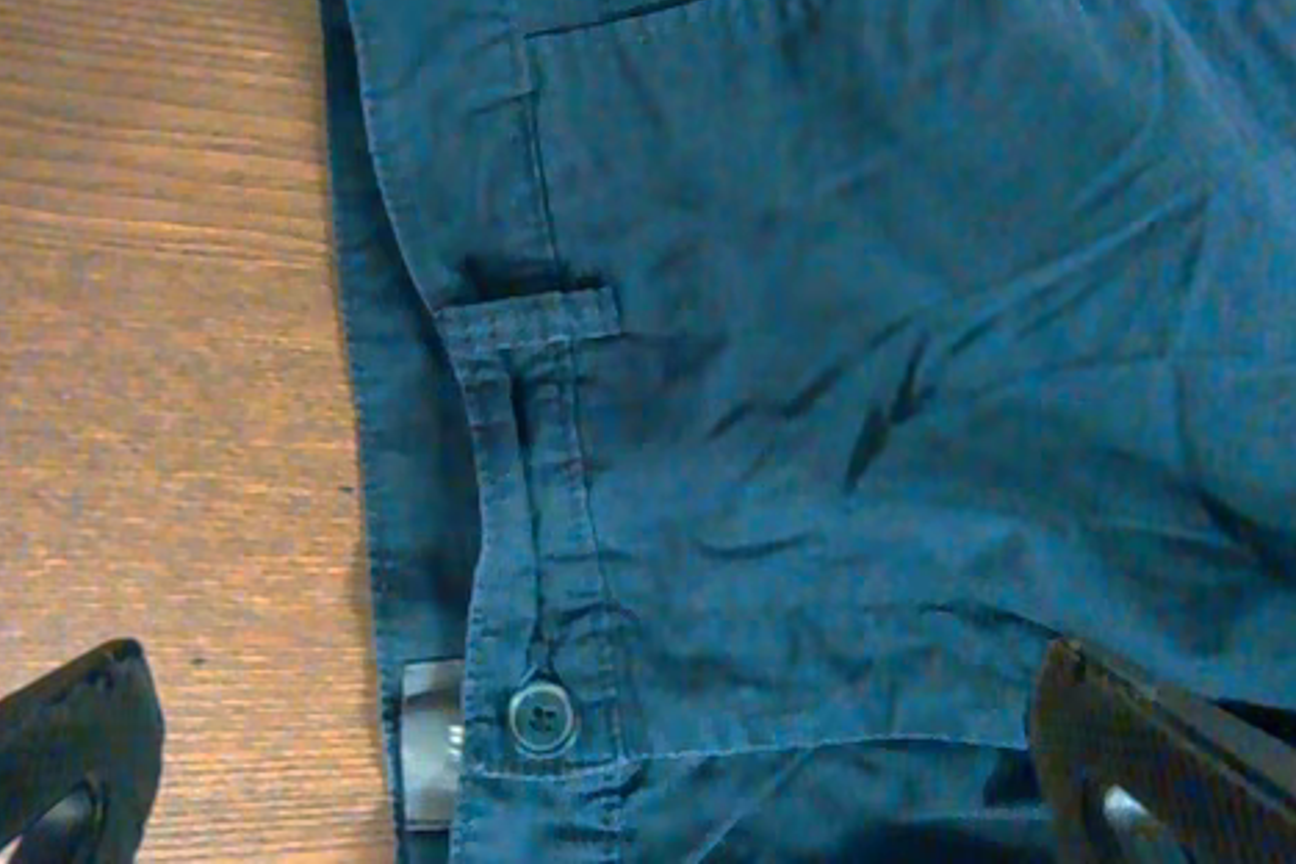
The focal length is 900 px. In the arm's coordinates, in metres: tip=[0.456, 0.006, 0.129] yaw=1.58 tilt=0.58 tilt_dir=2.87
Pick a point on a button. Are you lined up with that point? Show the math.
Button: at (538, 713)
Going straight down, the gripper lands at: (506, 559)
Offset right in the picture ≈ 0.009 m
Offset up in the picture ≈ -0.036 m
Picture right, in the arm's axes = (cos(yaw), sin(yaw)) = (cos(1.58), sin(1.58)) = (-0.009, 1.000)
Picture up, in the arm's axes = (-sin(yaw), cos(yaw)) = (-1.000, -0.009)
Move = offset right × picture right + offset up × picture up = 0.009 × (-0.009, 1.000) + (-0.036) × (-1.000, -0.009) = (0.036, 0.009) m
New position = tip + move = (0.456, 0.006) + (0.036, 0.009) = (0.492, 0.015) m
Distance to move = √(0.036² + 0.009²) = 0.037 m
Lined up (within 0.02 m)? 0.037 ≥ 0.02, so no
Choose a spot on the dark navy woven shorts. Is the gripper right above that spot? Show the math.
Dark navy woven shorts: at (909, 225)
Going straight down, the gripper lands at: (506, 559)
Offset right in the picture ≈ 0.110 m
Offset up in the picture ≈ 0.089 m
Picture right, in the arm's axes = (cos(yaw), sin(yaw)) = (cos(1.58), sin(1.58)) = (-0.009, 1.000)
Picture up, in the arm's axes = (-sin(yaw), cos(yaw)) = (-1.000, -0.009)
Move = offset right × picture right + offset up × picture up = 0.110 × (-0.009, 1.000) + 0.089 × (-1.000, -0.009) = (-0.090, 0.109) m
New position = tip + move = (0.456, 0.006) + (-0.090, 0.109) = (0.366, 0.115) m
Distance to move = √((-0.090)² + 0.109²) = 0.141 m
Lined up (within 0.02 m)? 0.141 ≥ 0.02, so no
